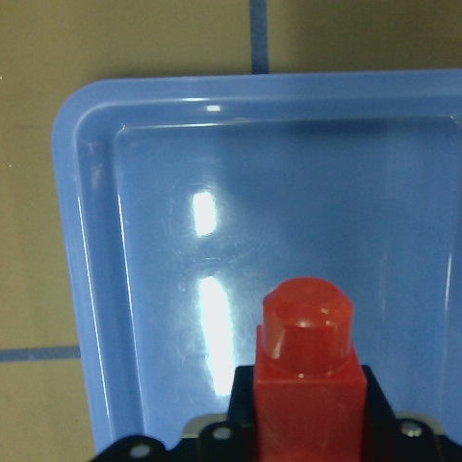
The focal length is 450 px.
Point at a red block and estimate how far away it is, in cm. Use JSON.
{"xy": [309, 385], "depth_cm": 12.3}
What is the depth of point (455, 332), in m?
0.299
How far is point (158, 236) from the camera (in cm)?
29.1
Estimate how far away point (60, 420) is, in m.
0.321
